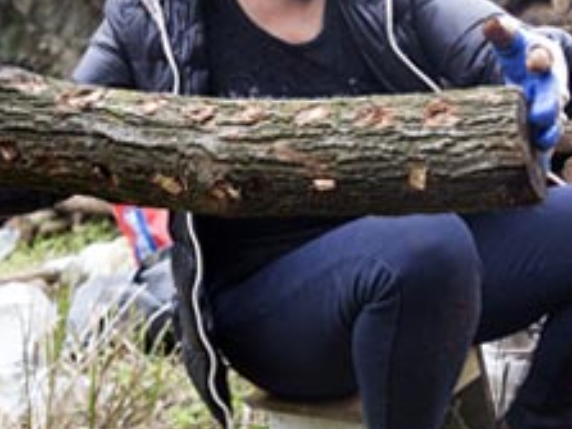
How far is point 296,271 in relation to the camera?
5.70 ft

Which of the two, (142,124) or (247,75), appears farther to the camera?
(247,75)

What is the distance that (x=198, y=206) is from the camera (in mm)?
1486

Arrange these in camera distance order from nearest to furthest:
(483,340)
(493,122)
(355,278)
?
1. (493,122)
2. (355,278)
3. (483,340)

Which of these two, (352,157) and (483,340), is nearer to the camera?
(352,157)

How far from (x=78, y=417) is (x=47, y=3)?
8133mm

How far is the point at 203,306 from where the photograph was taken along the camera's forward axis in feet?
5.97

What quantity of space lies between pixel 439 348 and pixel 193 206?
0.46m

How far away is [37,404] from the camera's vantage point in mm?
2026

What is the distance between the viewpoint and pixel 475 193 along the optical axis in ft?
4.59

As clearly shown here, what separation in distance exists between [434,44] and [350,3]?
0.16 metres

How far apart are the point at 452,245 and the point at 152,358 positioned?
970 mm

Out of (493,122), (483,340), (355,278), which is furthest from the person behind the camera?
(483,340)

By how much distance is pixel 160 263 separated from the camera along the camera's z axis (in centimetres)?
306

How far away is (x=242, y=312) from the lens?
5.90ft

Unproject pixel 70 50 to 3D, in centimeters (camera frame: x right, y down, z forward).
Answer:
(-208, -159, 965)

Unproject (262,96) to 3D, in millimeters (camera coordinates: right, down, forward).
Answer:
(-43, -215, 1848)

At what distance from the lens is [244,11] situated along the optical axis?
5.99 feet

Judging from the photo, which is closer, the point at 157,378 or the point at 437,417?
the point at 437,417

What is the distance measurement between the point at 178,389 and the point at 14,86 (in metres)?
1.16

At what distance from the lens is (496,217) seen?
1.83 metres

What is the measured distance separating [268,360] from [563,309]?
532mm

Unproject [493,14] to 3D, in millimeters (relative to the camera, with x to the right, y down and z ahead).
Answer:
(342, -333, 1715)
